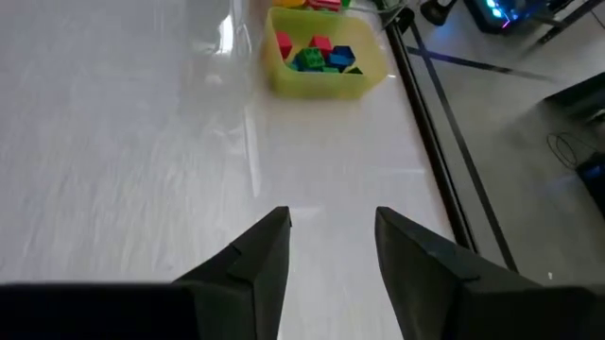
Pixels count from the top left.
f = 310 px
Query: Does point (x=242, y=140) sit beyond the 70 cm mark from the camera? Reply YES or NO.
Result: NO
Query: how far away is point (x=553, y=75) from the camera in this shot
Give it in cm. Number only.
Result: 272.1
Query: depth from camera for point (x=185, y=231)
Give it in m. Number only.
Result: 0.352
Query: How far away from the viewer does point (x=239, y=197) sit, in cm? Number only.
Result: 39.2
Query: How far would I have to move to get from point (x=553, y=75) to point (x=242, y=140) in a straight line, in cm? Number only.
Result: 336.6
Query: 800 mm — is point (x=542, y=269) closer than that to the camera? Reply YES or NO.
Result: NO
